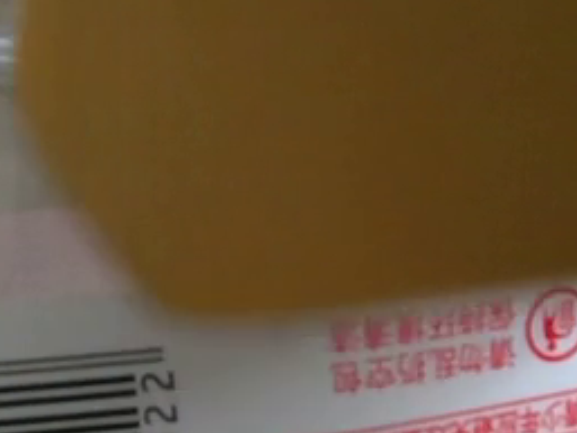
(1) Pixel (398, 404) from pixel (43, 362), distance? Use cm. Round it. Spell it out.
Solution: Two centimetres
(2) How far does pixel (43, 362) lie from the point of view of this shot? Use cm. Round it. Spell it out.
Solution: Five centimetres
(3) How far is pixel (216, 342) located from pixel (10, 3)? Use cm. Round it. Spell it out.
Solution: Sixty-one centimetres
(4) What's the range from the camera to pixel (398, 404)? Use cm. Round it. Spell it out.
Solution: Five centimetres
